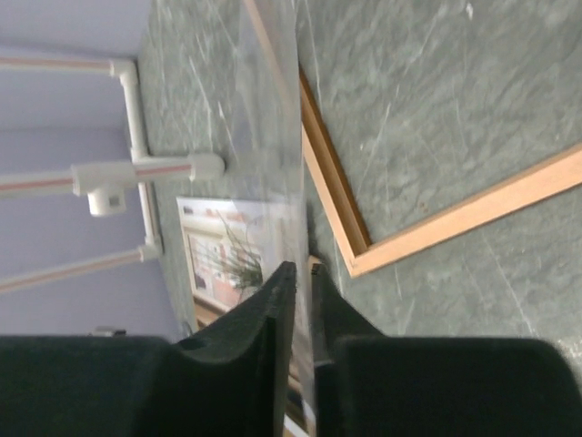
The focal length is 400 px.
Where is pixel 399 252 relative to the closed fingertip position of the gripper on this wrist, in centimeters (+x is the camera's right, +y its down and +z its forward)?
(7.7, 0.8, 14.2)

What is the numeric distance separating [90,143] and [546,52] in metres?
1.006

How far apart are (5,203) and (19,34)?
355 millimetres

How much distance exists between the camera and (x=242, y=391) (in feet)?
0.167

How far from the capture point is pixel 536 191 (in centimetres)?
20.3

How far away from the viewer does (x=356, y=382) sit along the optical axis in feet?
0.101

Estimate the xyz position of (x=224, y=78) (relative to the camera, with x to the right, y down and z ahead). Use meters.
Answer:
(-0.086, -0.181, 0.516)

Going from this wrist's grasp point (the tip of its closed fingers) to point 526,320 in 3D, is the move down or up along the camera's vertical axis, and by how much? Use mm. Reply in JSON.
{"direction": "down", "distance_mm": 46}

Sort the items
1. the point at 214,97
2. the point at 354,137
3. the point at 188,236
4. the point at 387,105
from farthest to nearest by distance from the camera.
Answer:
1. the point at 188,236
2. the point at 214,97
3. the point at 354,137
4. the point at 387,105

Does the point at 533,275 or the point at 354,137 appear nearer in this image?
the point at 533,275

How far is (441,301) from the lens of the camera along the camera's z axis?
29.1cm

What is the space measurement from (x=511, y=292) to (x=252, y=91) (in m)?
0.350

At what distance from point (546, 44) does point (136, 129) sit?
2.539 feet

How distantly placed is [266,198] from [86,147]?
27.42 inches

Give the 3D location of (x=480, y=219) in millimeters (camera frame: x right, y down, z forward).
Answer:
(116, 1, 233)

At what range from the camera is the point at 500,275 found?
24.8cm

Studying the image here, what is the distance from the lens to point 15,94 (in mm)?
804

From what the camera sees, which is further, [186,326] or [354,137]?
[186,326]

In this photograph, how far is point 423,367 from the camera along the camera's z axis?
0.031m

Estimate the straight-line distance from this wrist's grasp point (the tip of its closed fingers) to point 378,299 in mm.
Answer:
220

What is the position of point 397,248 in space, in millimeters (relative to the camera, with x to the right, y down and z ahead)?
(81, 23, 292)

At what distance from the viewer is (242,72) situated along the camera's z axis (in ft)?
1.556

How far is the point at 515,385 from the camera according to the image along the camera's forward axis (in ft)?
0.097

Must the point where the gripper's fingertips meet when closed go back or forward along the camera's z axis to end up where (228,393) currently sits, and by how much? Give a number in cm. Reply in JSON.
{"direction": "back", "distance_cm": 9.8}

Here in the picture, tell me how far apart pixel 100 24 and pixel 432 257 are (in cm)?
71.1

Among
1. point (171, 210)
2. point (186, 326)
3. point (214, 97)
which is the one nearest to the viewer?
point (214, 97)
